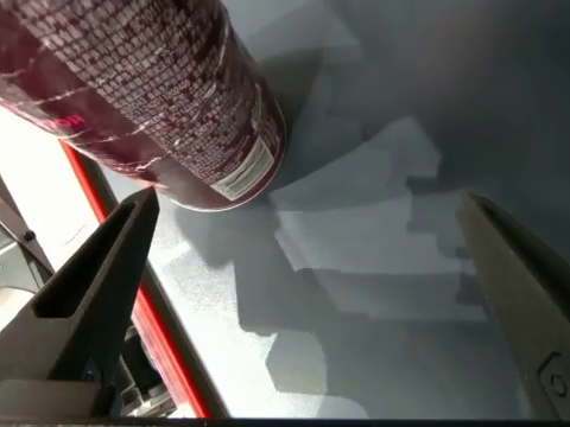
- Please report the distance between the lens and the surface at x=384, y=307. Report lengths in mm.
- Roughly 173 mm from the viewpoint.
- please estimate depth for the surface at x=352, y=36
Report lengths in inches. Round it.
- Estimated at 8 in.
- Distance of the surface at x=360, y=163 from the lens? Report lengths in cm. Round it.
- I'd estimate 19 cm.
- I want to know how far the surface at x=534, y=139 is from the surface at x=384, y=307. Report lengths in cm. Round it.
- About 10 cm apart.
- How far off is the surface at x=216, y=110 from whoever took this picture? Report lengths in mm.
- I'd estimate 108 mm.
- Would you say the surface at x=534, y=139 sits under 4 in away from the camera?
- no
